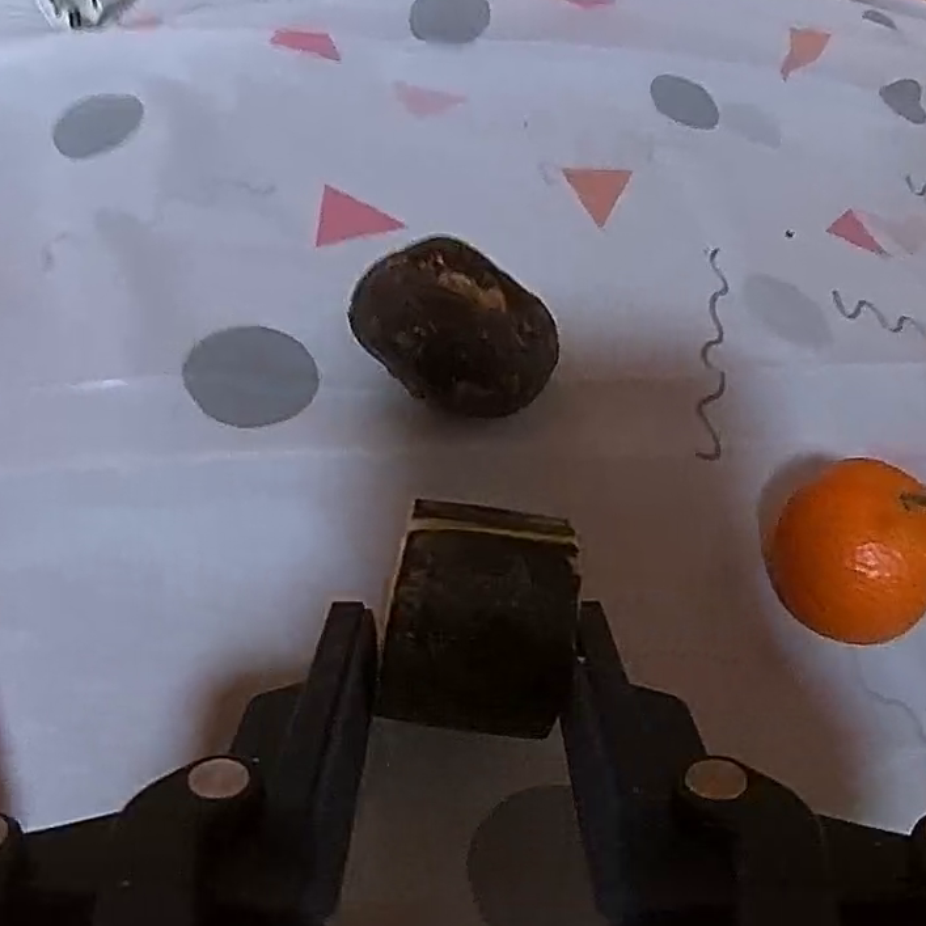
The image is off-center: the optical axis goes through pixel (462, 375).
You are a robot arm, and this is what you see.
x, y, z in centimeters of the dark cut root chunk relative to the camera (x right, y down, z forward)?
(0.2, 2.9, 10.5)

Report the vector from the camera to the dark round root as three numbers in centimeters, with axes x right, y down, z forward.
(-0.1, -1.8, 16.4)

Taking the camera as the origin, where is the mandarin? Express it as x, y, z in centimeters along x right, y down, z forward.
(7.7, 2.6, 14.1)

